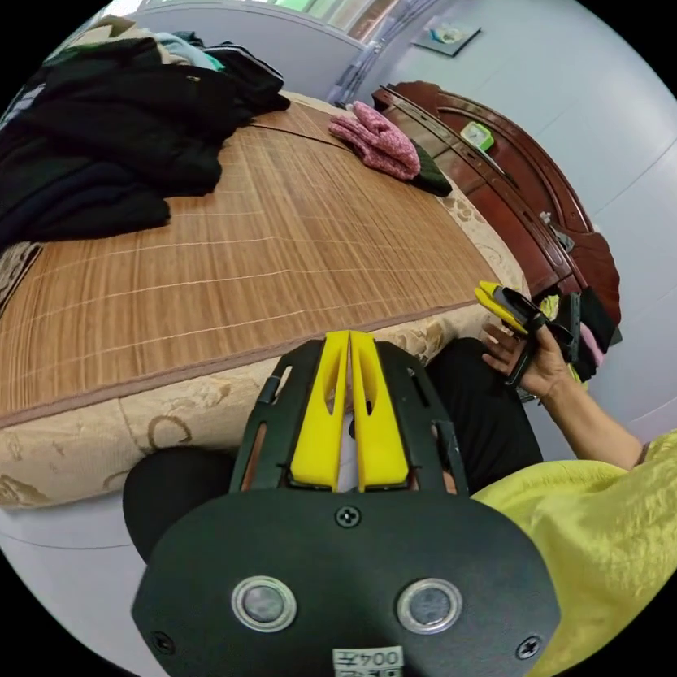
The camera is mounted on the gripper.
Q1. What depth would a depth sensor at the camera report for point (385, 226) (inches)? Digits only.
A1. 18.6

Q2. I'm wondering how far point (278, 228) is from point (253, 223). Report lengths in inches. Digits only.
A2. 1.5

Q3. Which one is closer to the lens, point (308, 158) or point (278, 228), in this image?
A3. point (278, 228)

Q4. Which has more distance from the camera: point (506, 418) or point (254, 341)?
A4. point (506, 418)

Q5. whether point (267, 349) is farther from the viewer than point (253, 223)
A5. No.

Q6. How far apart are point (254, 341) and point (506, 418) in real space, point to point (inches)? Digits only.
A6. 15.1

